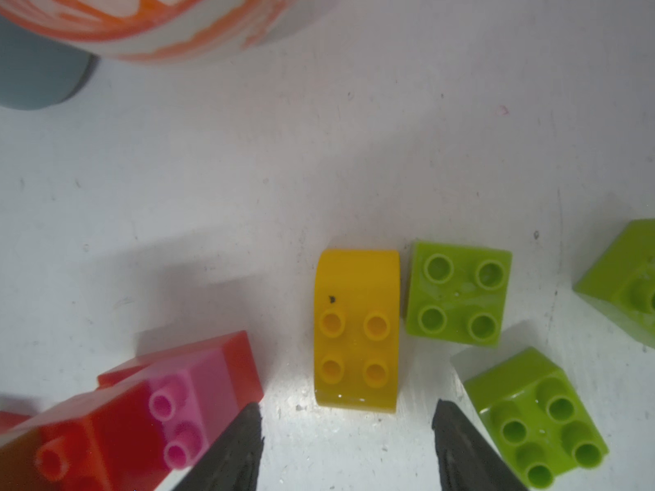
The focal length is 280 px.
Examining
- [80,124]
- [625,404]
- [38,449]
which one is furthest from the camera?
[80,124]

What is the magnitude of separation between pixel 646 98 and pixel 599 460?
114mm

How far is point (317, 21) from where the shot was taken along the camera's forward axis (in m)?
0.112

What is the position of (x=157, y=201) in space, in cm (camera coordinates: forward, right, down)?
(12.9, -7.8, -1.8)

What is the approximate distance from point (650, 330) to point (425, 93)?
10.3 centimetres

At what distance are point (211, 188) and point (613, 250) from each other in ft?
0.512

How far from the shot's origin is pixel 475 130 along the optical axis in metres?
0.104

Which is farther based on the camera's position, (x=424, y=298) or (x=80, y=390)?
(x=80, y=390)

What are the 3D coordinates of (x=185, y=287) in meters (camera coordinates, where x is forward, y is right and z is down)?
(0.129, -0.066, 0.019)

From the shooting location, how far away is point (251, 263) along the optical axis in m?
0.122

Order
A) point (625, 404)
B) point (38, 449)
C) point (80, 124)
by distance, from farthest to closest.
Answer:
point (80, 124) → point (625, 404) → point (38, 449)

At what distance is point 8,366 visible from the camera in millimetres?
150

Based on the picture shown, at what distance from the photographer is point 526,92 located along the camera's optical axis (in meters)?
0.100

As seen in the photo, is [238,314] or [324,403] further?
[238,314]

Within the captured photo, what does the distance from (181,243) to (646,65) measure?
18.8 centimetres

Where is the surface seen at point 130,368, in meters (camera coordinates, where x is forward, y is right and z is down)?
(0.110, -0.079, 0.046)

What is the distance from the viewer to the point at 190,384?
0.284ft

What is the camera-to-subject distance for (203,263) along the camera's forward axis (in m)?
0.126

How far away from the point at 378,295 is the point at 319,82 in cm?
8.3

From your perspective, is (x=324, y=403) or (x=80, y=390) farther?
(x=80, y=390)

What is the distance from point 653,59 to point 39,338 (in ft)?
0.939

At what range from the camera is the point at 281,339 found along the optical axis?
0.401 feet

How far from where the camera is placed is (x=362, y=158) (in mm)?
112
